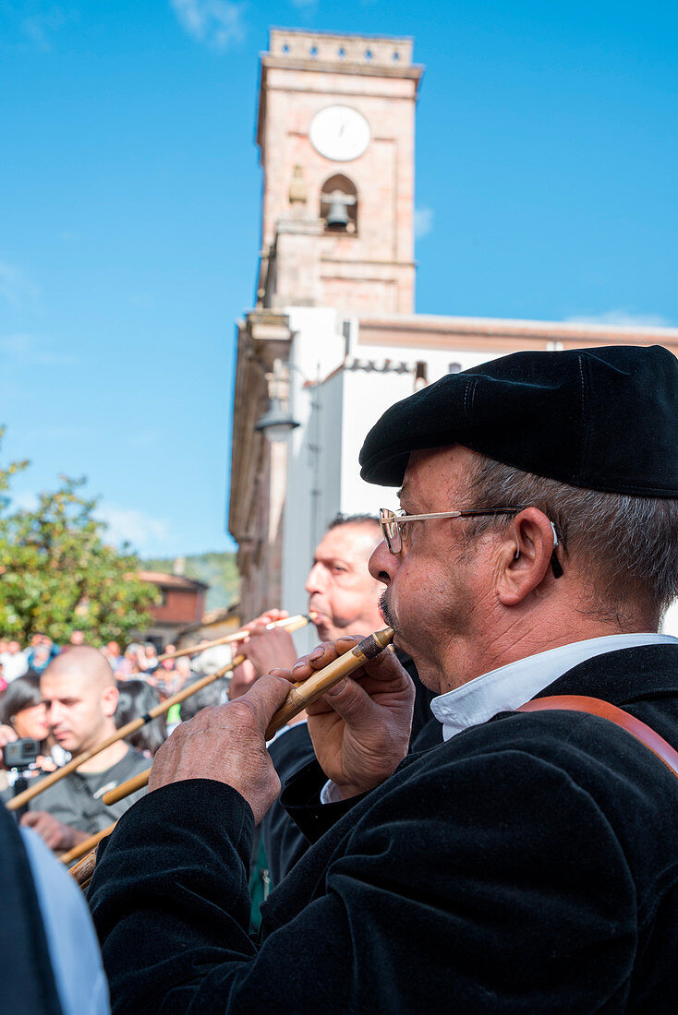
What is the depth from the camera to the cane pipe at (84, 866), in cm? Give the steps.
Edge pixels: (69, 872), (96, 849)
Physical size parallel to the image plane ≈ 6.3 cm
Apparent size = √((96 − 69)² + (872 − 849)²) = 35 px
Focal length ≈ 910 px
Depth = focal length × physical size / apparent size = 910 × 6.3 / 35 = 163.8 cm
